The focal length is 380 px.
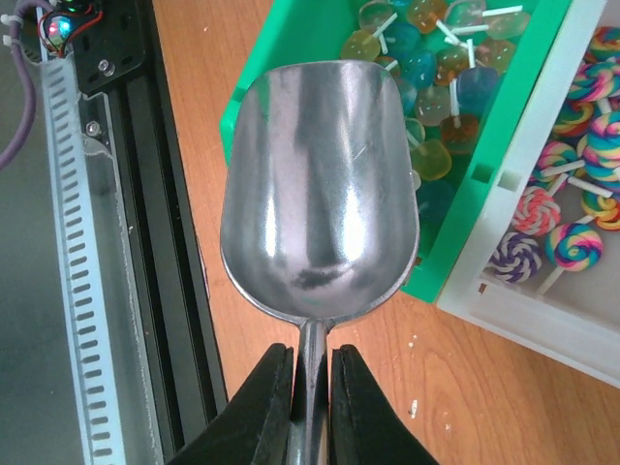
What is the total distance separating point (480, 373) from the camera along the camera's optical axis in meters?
0.20

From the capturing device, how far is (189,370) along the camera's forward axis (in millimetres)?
260

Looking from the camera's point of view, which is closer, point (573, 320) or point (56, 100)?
point (573, 320)

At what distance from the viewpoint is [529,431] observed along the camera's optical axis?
0.636 feet

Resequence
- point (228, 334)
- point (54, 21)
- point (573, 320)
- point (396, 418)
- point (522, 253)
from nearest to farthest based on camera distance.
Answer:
point (396, 418)
point (573, 320)
point (522, 253)
point (228, 334)
point (54, 21)

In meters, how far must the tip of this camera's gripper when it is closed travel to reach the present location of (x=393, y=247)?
0.04

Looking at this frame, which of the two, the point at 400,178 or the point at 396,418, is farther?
the point at 400,178

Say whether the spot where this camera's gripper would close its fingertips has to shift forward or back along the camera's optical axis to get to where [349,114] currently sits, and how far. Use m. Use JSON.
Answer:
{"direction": "forward", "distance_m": 0.028}

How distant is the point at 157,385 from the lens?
26.5cm

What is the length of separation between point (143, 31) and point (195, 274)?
19.7 cm

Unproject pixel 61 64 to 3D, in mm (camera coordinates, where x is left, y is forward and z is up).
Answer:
(220, 332, 148)

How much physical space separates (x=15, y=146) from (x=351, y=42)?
310 mm

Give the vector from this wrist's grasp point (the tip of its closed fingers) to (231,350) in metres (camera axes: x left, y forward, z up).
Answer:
(0.054, 0.156, -0.045)

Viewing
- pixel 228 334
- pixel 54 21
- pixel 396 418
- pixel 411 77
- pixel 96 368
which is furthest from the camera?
pixel 54 21

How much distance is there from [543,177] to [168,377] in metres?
0.27

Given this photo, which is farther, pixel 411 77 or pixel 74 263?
pixel 74 263

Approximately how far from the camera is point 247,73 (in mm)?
174

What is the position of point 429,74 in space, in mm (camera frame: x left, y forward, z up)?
(-68, 217, 91)

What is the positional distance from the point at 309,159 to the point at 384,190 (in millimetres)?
25

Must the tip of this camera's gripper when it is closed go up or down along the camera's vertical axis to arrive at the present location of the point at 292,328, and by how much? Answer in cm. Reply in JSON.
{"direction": "down", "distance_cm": 2.7}

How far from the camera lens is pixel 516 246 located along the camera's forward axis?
19.8 cm

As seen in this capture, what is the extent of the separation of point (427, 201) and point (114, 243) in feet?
0.76

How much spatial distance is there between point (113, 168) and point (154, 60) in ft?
0.30

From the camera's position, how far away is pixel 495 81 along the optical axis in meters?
0.20

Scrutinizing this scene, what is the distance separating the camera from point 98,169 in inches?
11.97

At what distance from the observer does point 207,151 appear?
27.3 centimetres

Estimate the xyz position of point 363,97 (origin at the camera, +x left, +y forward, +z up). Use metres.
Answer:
(-0.018, 0.127, 0.045)
